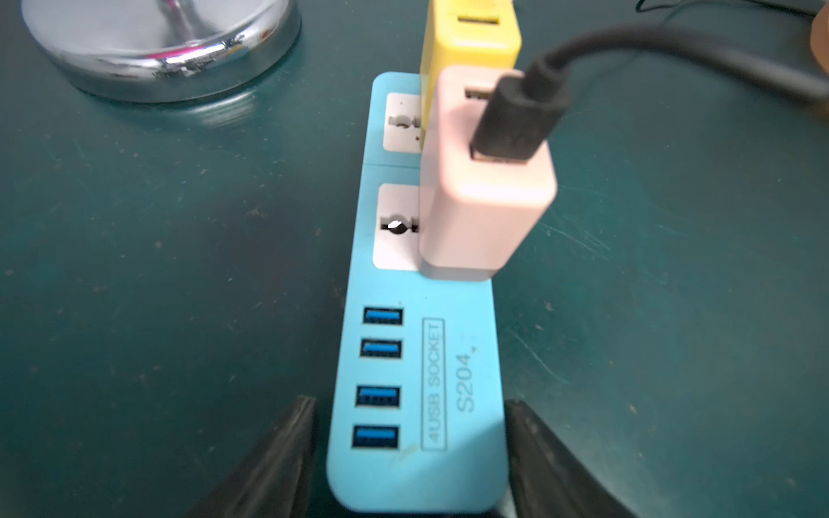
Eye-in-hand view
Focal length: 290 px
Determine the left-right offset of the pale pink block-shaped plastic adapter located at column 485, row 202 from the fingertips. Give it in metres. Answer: 0.016 metres right.
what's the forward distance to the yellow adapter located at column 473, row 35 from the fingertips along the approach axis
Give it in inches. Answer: 1.5 inches.
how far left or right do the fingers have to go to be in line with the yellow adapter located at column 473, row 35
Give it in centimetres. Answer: 1.8 centimetres right.
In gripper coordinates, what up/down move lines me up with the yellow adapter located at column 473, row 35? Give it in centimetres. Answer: 10.3 centimetres up.
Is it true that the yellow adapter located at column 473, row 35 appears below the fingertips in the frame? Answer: No.
